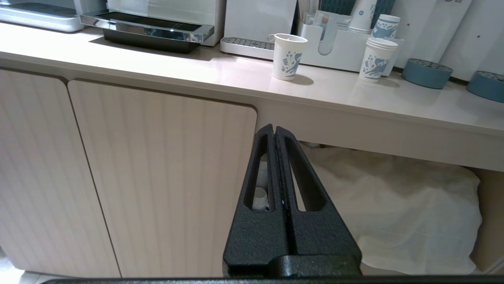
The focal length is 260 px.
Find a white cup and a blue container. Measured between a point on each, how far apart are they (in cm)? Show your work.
White cup: at (387, 23), depth ≈ 67.8 cm
Blue container: at (485, 86), depth ≈ 70.4 cm
Difference in the image plane ≈ 32.5 cm
Depth difference = 70.4 - 67.8 = 2.6 cm
Straight-line distance = sqrt(difference in the image plane^2 + depth difference^2) = sqrt(32.5^2 + 2.6^2) = 32.6 cm
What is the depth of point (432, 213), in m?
0.793
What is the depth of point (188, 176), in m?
0.648
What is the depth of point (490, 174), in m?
0.834
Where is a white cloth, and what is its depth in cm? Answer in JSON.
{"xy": [404, 198], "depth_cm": 79.1}
